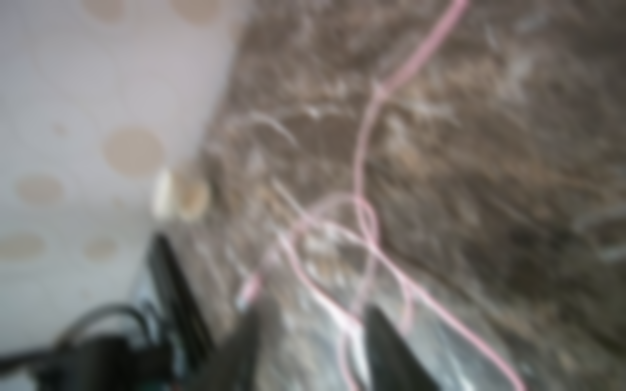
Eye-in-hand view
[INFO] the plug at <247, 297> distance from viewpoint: 11.1 in
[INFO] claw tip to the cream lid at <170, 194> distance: 13.3 in
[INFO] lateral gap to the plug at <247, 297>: Left: 3.2 in
